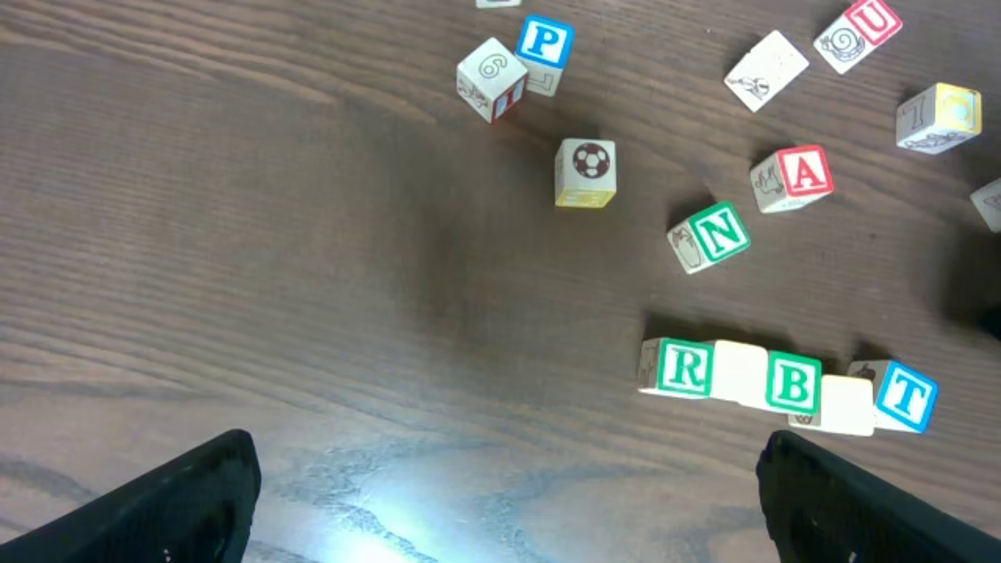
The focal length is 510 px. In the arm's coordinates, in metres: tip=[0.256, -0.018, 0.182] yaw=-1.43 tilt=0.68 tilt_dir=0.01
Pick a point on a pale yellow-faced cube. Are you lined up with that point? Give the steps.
Pale yellow-faced cube: at (940, 118)
Spot straight below the gripper: (465, 415)
Offset right in the picture ≈ 0.286 m
Offset up in the picture ≈ 0.178 m
Picture right, in the arm's axes = (cos(yaw), sin(yaw)) = (cos(-1.43), sin(-1.43)) = (0.140, -0.990)
Picture up, in the arm's axes = (-sin(yaw), cos(yaw)) = (0.990, 0.140)
Move = offset right × picture right + offset up × picture up = 0.286 × (0.140, -0.990) + 0.178 × (0.990, 0.140) = (0.216, -0.258) m
Goal = tip + move = (0.256, -0.018) + (0.216, -0.258) = (0.472, -0.276) m
Length of the move = √(0.216² + (-0.258)²) = 0.336 m
Lined up (within 0.02 m)? 0.336 ≥ 0.02, so no
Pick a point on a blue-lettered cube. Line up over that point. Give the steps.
Blue-lettered cube: at (548, 33)
Spot straight below the gripper: (465, 415)
Offset right in the picture ≈ 0.042 m
Offset up in the picture ≈ 0.217 m
Picture right, in the arm's axes = (cos(yaw), sin(yaw)) = (cos(-1.43), sin(-1.43)) = (0.140, -0.990)
Picture up, in the arm's axes = (-sin(yaw), cos(yaw)) = (0.990, 0.140)
Move = offset right × picture right + offset up × picture up = 0.042 × (0.140, -0.990) + 0.217 × (0.990, 0.140) = (0.221, -0.011) m
Goal = tip + move = (0.256, -0.018) + (0.221, -0.011) = (0.477, -0.029) m
Length of the move = √(0.221² + (-0.011)²) = 0.221 m
Lined up already (within 0.02 m)? 0.221 ≥ 0.02, so no
